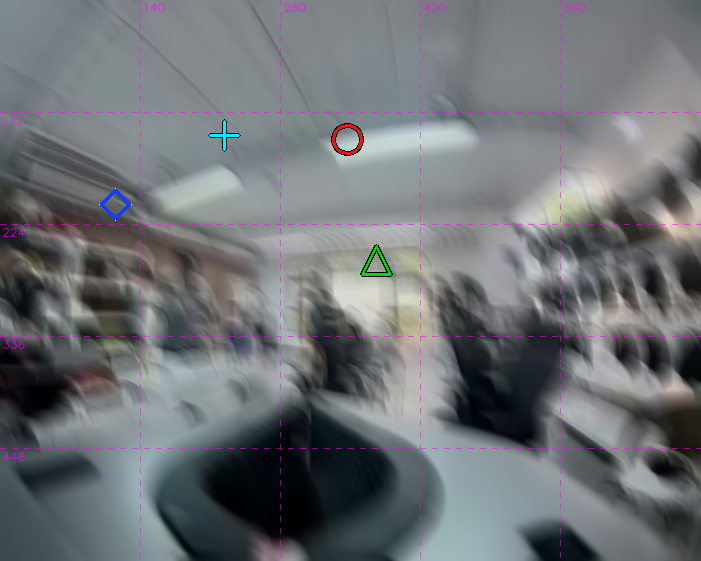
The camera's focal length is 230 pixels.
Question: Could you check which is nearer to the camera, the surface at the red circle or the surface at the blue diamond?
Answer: The surface at the red circle

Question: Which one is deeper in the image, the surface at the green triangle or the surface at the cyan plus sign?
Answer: The surface at the green triangle

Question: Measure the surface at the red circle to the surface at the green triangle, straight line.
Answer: 11.4 feet

